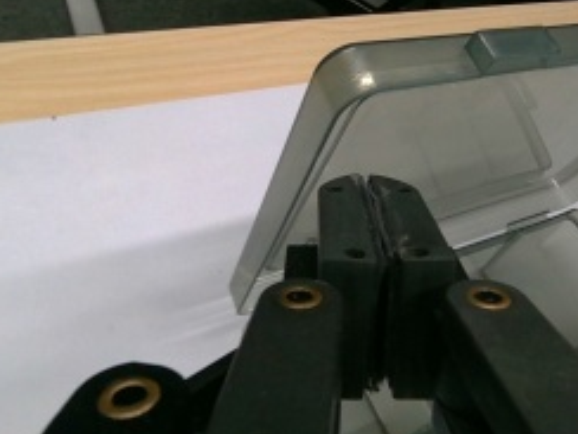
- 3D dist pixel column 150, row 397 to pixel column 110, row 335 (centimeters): 18.1
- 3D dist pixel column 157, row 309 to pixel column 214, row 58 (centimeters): 21.7
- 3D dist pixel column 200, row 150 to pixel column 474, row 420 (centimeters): 25.6
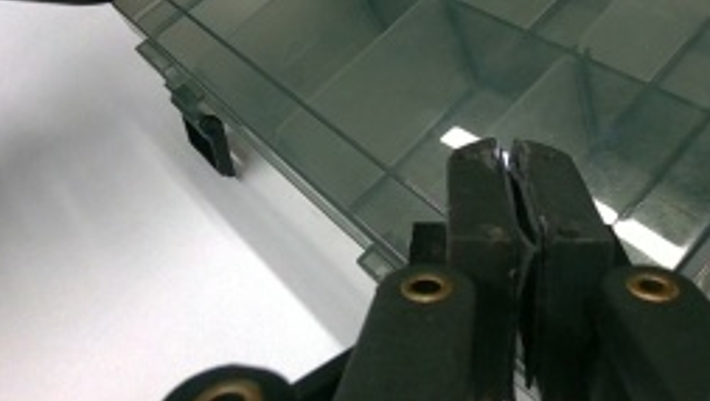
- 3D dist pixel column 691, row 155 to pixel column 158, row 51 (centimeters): 16.9
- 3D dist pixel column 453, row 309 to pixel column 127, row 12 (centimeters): 19.3
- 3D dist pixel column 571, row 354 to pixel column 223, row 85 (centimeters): 13.5
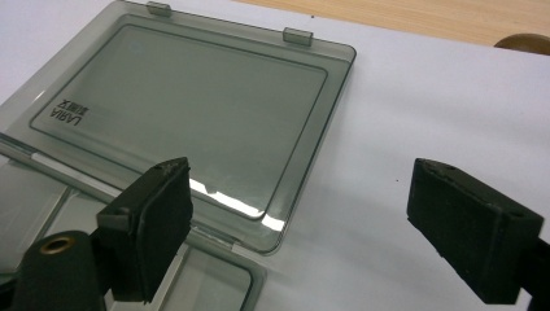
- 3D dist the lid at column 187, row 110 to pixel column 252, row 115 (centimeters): 4.5
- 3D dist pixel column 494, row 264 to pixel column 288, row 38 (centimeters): 17.2
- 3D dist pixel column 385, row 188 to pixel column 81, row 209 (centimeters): 17.5
